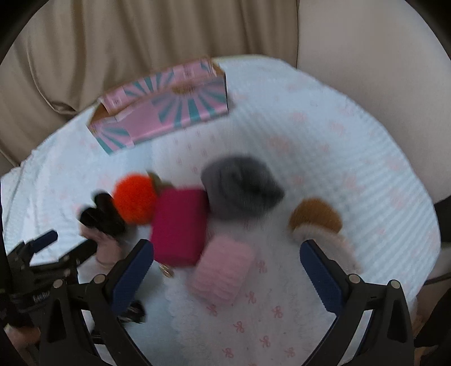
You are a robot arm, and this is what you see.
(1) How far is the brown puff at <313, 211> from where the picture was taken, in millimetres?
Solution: approx. 176 millimetres
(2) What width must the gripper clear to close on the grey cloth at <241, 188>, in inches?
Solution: approx. 3 inches
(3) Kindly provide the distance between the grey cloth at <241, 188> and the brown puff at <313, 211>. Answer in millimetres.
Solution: approx. 86 millimetres
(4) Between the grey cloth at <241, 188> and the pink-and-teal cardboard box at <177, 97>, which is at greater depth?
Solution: the pink-and-teal cardboard box
